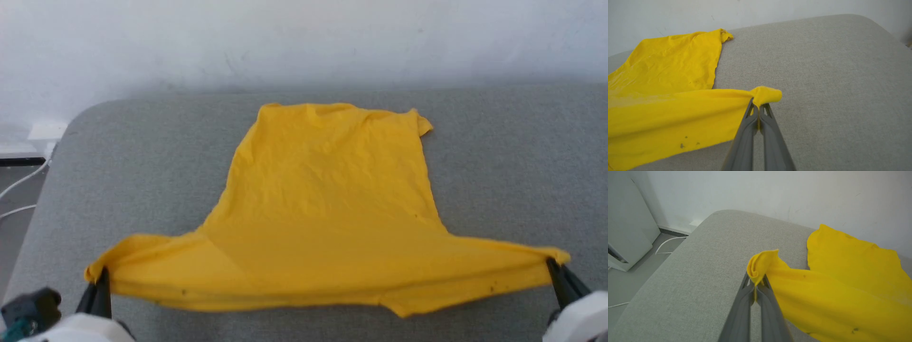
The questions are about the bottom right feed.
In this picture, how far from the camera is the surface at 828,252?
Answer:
30.7 cm.
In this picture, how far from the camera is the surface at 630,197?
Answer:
53.9 cm.
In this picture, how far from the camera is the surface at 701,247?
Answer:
29.2 cm.
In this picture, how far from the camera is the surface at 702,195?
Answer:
58.0 cm.
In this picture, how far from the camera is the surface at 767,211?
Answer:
57.4 cm.
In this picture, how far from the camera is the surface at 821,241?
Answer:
33.7 cm.
